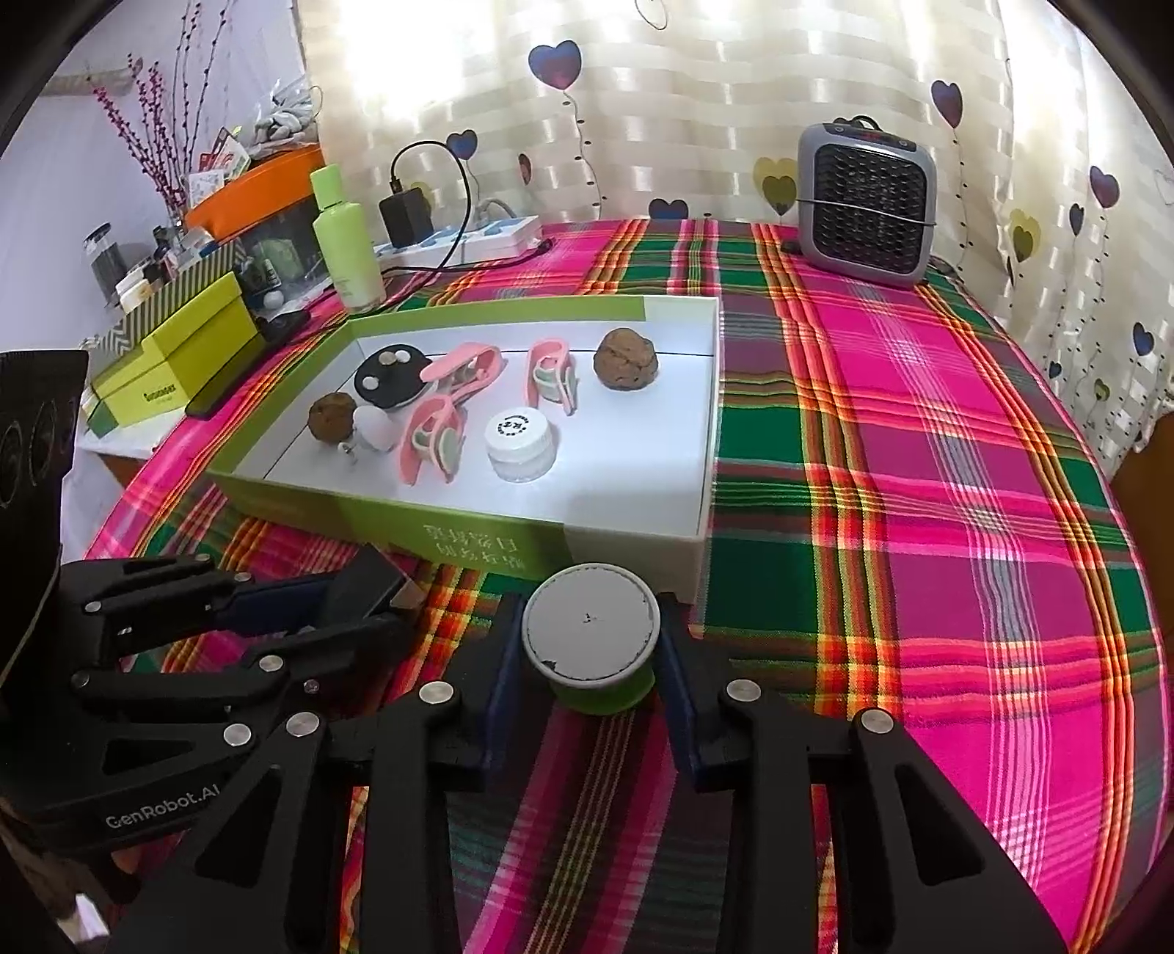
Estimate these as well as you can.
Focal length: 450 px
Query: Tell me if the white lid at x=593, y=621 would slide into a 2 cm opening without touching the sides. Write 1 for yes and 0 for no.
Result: 0
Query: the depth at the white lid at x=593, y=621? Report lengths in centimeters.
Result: ~10.6 cm.
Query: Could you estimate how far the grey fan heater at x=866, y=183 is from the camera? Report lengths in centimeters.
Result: ~23.2 cm.
